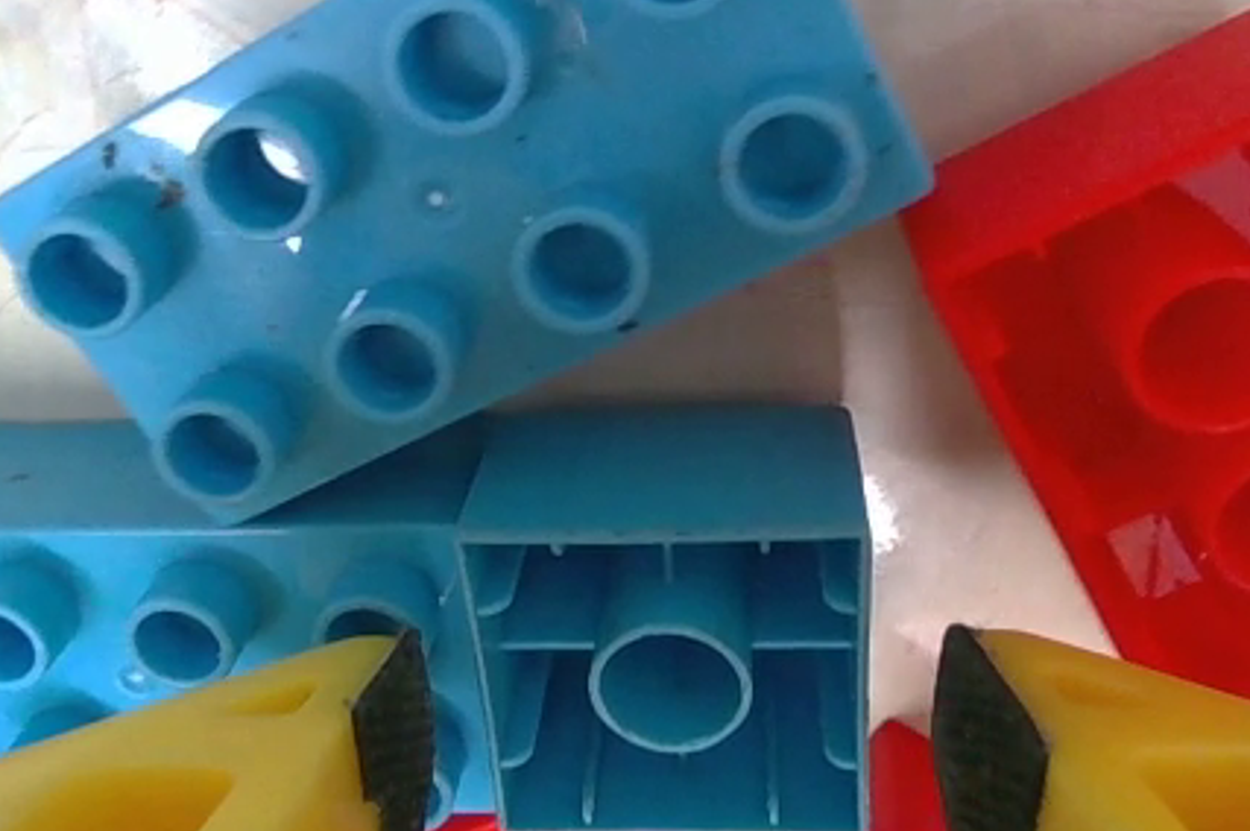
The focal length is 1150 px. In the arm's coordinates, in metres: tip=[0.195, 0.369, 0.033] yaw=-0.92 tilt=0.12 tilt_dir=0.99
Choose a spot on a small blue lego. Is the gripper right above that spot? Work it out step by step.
Small blue lego: pixel (671, 551)
Going straight down, the gripper lands at: (681, 690)
Offset right in the picture ≈ -0.001 m
Offset up in the picture ≈ 0.009 m
Picture right, in the arm's axes = (cos(yaw), sin(yaw)) = (cos(-0.92), sin(-0.92)) = (0.606, -0.796)
Picture up, in the arm's axes = (-sin(yaw), cos(yaw)) = (0.796, 0.606)
Move = offset right * picture right + offset up * picture up = -0.001 * (0.606, -0.796) + 0.009 * (0.796, 0.606) = (0.007, 0.006) m
New position = tip + move = (0.195, 0.369) + (0.007, 0.006) = (0.202, 0.375) m
Length of the move = sqrt(0.007^2 + 0.006^2) = 0.009 m
Lined up (within 0.02 m)? 0.009 < 0.02, so yes
